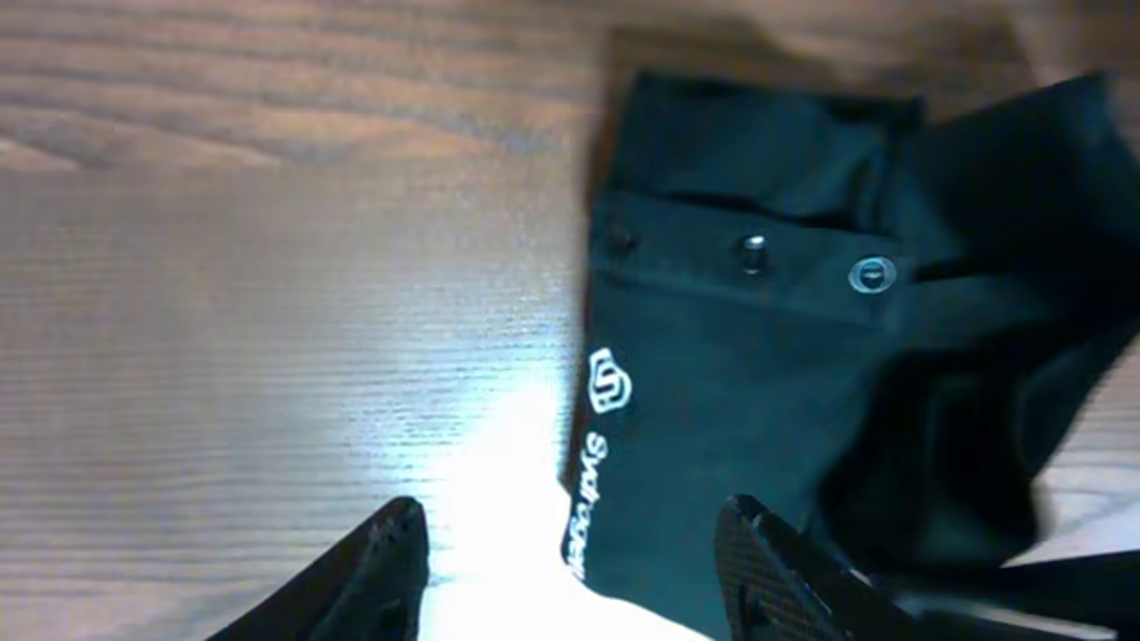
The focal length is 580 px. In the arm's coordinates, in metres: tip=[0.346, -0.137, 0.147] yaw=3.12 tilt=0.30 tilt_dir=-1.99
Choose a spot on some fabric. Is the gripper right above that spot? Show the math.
Fabric: pixel (864, 314)
Spot straight below the gripper: (527, 335)
Error right in the picture ≈ 0.111 m
Error up in the picture ≈ 0.019 m
Picture right, in the arm's axes = (cos(yaw), sin(yaw)) = (cos(3.12), sin(3.12)) = (-1.000, 0.022)
Picture up, in the arm's axes = (-sin(yaw), cos(yaw)) = (-0.022, -1.000)
Move = error right × picture right + error up × picture up = 0.111 × (-1.000, 0.022) + 0.019 × (-0.022, -1.000) = (-0.111, -0.017) m
New position = tip + move = (0.346, -0.137) + (-0.111, -0.017) = (0.235, -0.154) m
Distance to move = √((-0.111)² + (-0.017)²) = 0.112 m
Lined up (within 0.02 m)? 0.112 ≥ 0.02, so no
